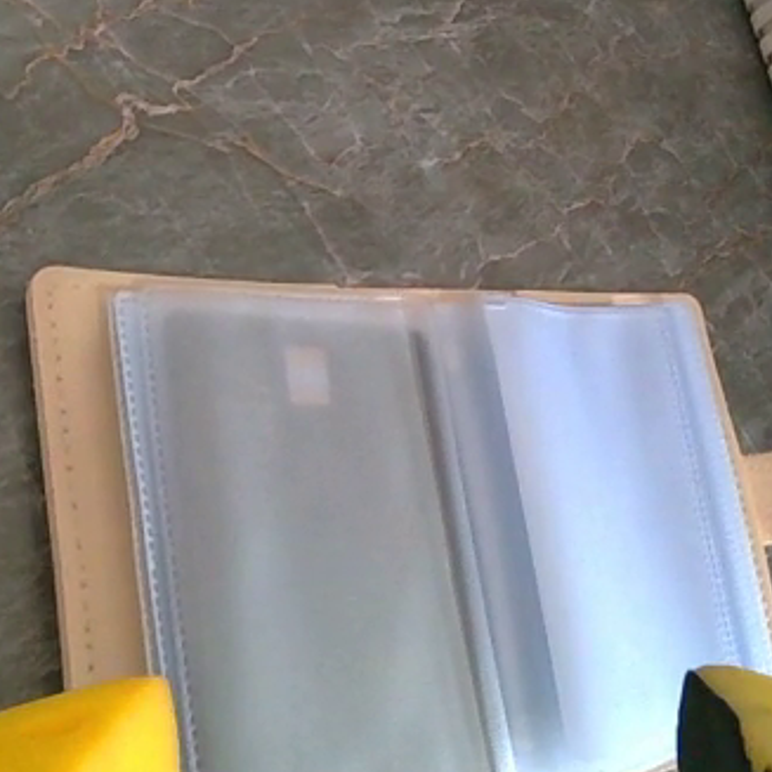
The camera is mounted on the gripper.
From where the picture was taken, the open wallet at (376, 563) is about 6 inches away.
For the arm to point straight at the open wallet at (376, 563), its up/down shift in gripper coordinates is 1 inch down.
